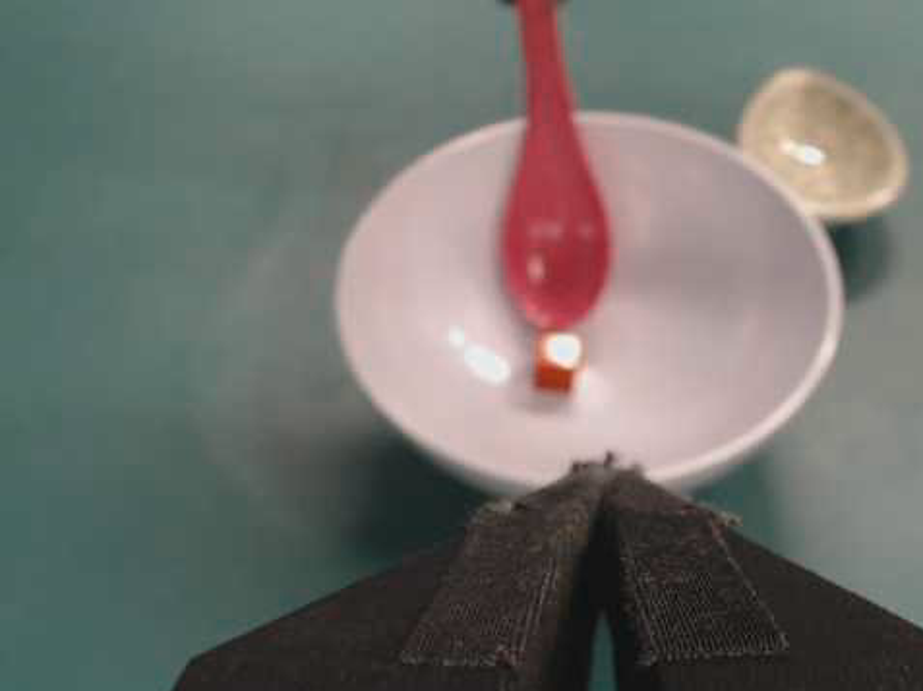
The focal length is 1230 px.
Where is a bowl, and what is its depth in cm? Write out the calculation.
Position in the image: (716, 324)
Edges: (337, 306), (842, 300)
Apparent span = sqrt((842 - 337)^2 + (306 - 300)^2) = 505 px
Real span: about 14.5 cm
Depth = focal length * real span / apparent span = 1230 * 14.5 / 505 = 35.3 cm
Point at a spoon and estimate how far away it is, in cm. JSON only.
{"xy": [556, 237], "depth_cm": 39.3}
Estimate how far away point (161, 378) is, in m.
0.396
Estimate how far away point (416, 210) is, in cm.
38.2
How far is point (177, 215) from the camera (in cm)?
43.9
